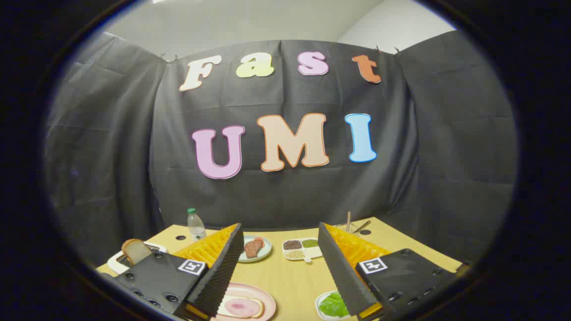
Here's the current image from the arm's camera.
Prompt: How far is pixel column 240, row 44 from me, looking through this camera in cm? Reply in plain English.
Response: Looks like 86.0 centimetres.

Prompt: How far is pixel column 188, row 253 from me, looking through this camera in cm? Reply in plain English.
Response: Looks like 7.7 centimetres.

Prompt: How far is pixel column 206, row 171 from me, looking through this camera in cm? Reply in plain English.
Response: Looks like 82.7 centimetres.

Prompt: How far is pixel column 383, row 226 from me, looking through this camera in cm? Reply in plain English.
Response: Looks like 68.4 centimetres.

Prompt: How far is pixel column 304, row 153 from me, looking through this camera in cm? Reply in plain English.
Response: Looks like 85.1 centimetres.

Prompt: How far is pixel column 254, row 162 from me, looking through this camera in cm? Reply in plain English.
Response: Looks like 83.8 centimetres.

Prompt: How far back from the lens is pixel column 388, row 191 in cm? Reply in plain English.
Response: Estimated at 85.1 centimetres.

Prompt: Any idea how far pixel column 206, row 171 is from pixel column 188, row 253 in cm? Reply in plain English.
Response: Best guess: 83.8 centimetres.

